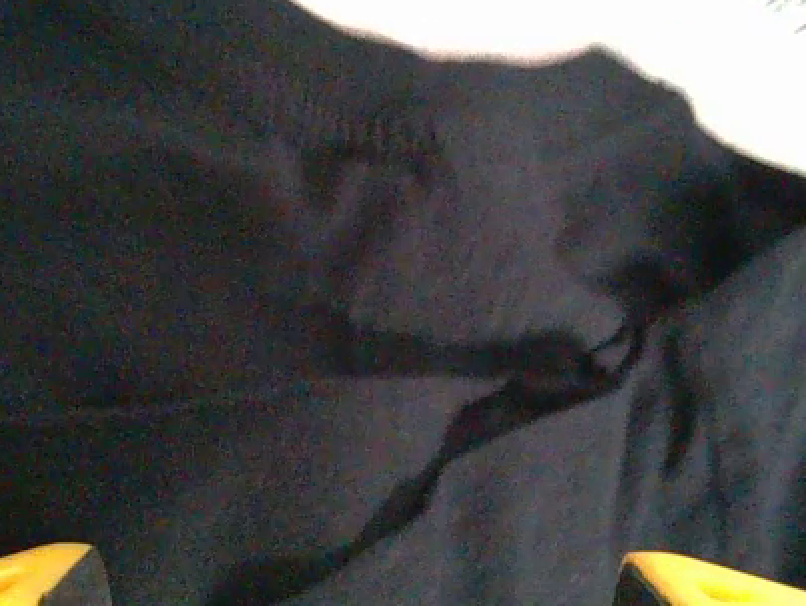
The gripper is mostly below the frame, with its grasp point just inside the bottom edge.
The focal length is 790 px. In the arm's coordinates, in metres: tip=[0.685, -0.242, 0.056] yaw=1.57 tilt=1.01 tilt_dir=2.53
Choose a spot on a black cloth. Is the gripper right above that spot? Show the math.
Black cloth: pixel (371, 338)
Going straight down, the gripper lands at: (190, 578)
Error right in the image ≈ 0.036 m
Error up in the image ≈ 0.044 m
Image right, in the arm's axes = (cos(yaw), sin(yaw)) = (cos(1.57), sin(1.57)) = (0.001, 1.000)
Image up, in the arm's axes = (-sin(yaw), cos(yaw)) = (-1.000, 0.001)
Move = error right · image right + error up · image up = 0.036 · (0.001, 1.000) + 0.044 · (-1.000, 0.001) = (-0.044, 0.036) m
Target = tip + move = (0.685, -0.242) + (-0.044, 0.036) = (0.641, -0.206) m
Distance to move = √((-0.044)² + 0.036²) = 0.057 m
Lined up (within 0.02 m)? 0.057 ≥ 0.02, so no
